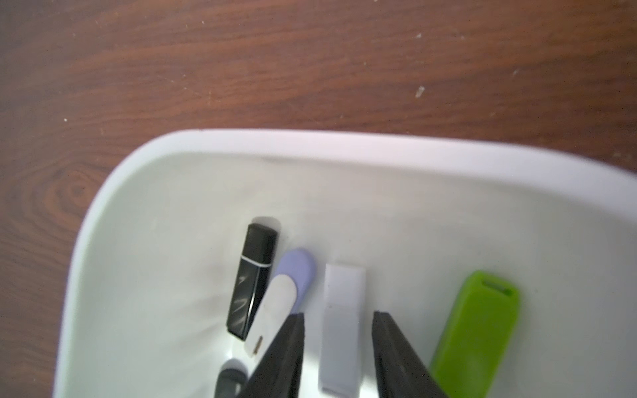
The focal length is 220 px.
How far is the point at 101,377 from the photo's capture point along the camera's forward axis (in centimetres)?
8.3

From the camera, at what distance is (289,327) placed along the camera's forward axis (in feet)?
0.263

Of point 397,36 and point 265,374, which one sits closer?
point 265,374

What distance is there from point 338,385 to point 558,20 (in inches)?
6.91

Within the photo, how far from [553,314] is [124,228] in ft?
0.542

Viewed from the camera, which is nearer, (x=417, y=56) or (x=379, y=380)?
(x=379, y=380)

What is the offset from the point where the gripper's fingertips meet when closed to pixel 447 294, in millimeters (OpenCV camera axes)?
(49, -12, 5)

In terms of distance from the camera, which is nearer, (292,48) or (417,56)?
(417,56)

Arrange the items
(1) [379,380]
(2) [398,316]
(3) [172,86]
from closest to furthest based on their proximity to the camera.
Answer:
(1) [379,380] < (2) [398,316] < (3) [172,86]

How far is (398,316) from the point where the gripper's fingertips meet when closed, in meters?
0.032

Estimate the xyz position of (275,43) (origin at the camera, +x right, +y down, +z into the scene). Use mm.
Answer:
(-31, -90, 138)

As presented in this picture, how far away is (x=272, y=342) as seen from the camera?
0.072m

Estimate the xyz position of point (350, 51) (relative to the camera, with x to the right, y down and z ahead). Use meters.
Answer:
(0.013, -0.076, 0.122)

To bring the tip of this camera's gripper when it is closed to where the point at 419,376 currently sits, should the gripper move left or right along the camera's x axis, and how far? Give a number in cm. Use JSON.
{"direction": "right", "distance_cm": 2.1}

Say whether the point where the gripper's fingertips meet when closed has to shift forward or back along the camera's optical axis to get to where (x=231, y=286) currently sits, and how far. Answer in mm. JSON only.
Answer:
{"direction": "forward", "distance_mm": 39}

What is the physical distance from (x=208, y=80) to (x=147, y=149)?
10.7 centimetres

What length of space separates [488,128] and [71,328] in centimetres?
17.4

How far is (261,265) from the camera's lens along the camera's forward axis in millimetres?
122

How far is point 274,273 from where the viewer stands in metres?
0.126

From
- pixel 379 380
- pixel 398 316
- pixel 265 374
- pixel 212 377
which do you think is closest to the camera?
pixel 265 374

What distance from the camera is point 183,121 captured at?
0.161 metres

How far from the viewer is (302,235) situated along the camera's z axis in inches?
4.88

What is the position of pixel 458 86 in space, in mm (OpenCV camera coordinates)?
(61, -49, 104)

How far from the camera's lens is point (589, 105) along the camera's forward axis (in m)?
0.088

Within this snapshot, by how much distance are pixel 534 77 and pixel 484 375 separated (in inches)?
4.59

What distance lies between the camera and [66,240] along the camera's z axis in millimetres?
201

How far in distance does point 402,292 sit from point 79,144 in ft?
0.955
